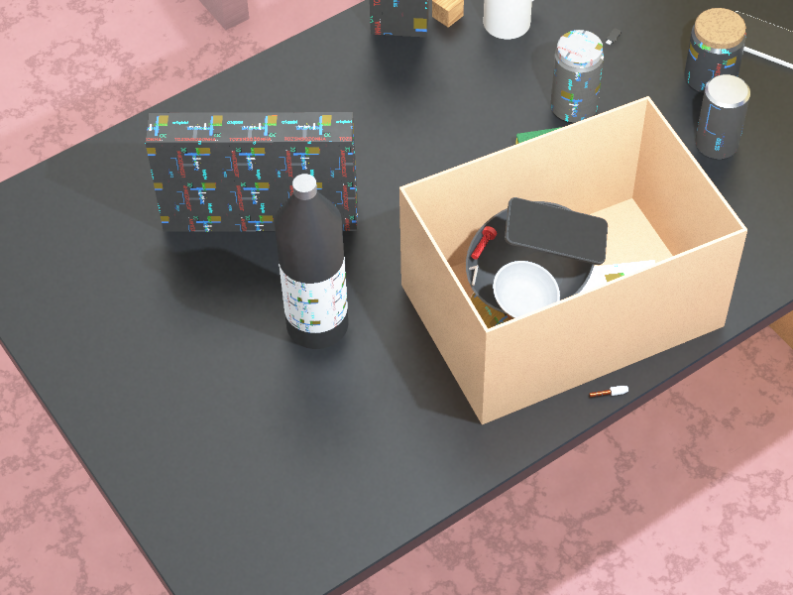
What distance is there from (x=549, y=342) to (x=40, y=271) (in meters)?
0.77

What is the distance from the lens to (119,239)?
2526mm

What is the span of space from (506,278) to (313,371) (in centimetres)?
30.7

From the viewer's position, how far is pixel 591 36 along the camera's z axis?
2.56m

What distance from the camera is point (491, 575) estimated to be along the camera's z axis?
10.235 ft

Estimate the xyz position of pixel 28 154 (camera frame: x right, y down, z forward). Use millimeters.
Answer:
(-798, -310, 3724)

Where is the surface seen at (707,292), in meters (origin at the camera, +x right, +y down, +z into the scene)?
(0.420, -0.007, 2.321)

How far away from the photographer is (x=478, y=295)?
2.32 metres

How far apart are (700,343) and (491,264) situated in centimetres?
31.5

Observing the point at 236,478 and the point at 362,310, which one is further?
the point at 362,310

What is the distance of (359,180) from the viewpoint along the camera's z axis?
2.58 m

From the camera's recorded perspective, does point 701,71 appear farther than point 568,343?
Yes

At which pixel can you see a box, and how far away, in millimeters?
(248, 166), 2409 millimeters

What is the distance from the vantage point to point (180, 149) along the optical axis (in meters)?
2.38

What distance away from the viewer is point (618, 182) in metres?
2.50

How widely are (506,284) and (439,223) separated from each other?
0.16 metres

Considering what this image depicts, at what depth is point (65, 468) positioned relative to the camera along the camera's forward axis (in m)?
3.26

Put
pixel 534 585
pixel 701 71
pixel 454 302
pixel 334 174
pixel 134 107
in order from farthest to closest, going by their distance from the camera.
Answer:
pixel 134 107, pixel 534 585, pixel 701 71, pixel 334 174, pixel 454 302

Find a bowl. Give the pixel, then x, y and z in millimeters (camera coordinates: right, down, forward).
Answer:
(524, 288), at (171, -13, 2294)
